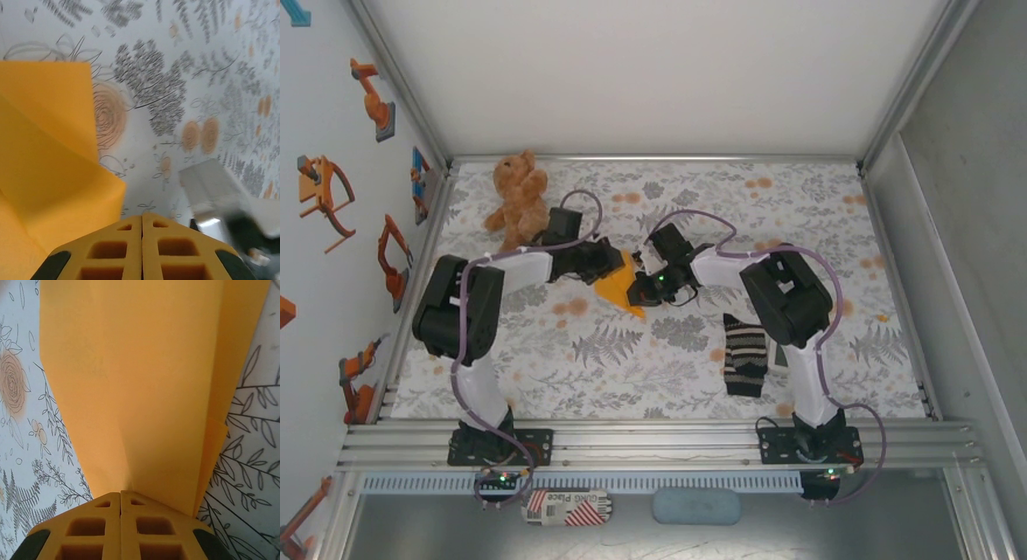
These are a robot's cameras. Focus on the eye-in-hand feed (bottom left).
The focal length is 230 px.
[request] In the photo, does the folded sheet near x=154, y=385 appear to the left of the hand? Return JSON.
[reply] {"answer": false}
